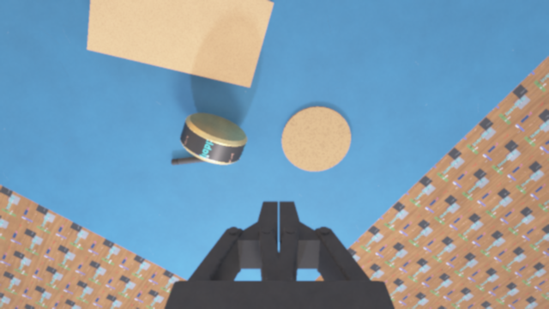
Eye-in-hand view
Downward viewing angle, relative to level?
66 degrees

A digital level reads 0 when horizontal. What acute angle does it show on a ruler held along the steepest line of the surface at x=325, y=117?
0 degrees

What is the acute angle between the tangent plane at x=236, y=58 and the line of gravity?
72 degrees

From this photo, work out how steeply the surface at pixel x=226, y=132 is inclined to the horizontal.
90 degrees

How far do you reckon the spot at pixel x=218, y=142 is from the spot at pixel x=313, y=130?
0.15 m

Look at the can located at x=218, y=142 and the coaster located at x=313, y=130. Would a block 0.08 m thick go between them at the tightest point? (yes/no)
no

